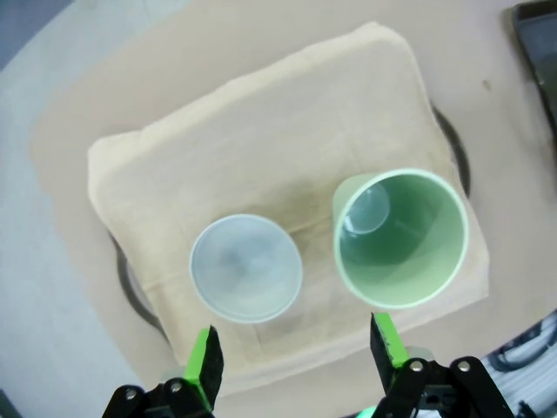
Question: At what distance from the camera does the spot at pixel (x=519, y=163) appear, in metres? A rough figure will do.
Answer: 0.34 m.

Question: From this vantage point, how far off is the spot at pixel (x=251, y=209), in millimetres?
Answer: 329 mm.

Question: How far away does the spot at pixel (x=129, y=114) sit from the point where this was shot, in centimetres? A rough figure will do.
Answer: 32 cm.

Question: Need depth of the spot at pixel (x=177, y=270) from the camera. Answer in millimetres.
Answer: 348 mm.

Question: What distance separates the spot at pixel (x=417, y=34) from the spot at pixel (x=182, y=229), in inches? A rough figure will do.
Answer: 14 in.

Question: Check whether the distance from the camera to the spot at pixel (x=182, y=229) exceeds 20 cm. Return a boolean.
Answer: True

